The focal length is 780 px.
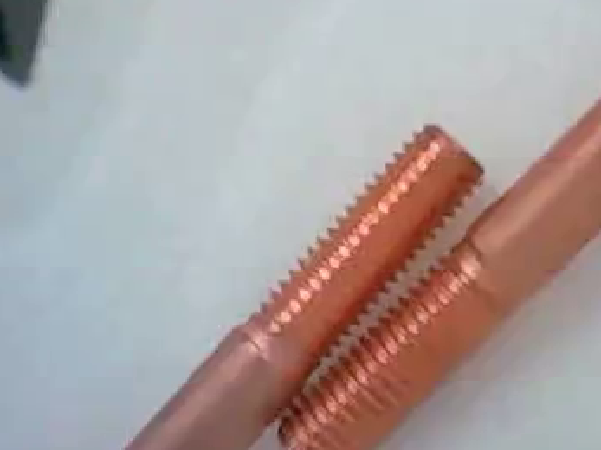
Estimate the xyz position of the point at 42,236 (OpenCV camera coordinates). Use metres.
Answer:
(-0.063, 0.003, 0.197)

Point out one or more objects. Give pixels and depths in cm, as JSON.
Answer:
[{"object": "white sheet", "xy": [61, 281], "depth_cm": 19.8}]

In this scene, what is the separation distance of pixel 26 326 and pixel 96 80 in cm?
6.3

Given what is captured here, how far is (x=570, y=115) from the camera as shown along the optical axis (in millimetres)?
203

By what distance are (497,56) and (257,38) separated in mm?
63

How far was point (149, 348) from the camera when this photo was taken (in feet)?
0.658

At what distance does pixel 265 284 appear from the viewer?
0.662 feet

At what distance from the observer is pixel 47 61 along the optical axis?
0.195m

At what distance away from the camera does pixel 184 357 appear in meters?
0.201

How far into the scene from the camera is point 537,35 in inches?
7.92

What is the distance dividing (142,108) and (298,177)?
0.042 m

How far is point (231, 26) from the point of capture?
0.198 metres

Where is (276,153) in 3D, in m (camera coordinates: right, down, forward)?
(-0.006, -0.018, 0.200)

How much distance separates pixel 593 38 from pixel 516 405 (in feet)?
0.327

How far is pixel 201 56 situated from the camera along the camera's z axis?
0.648ft
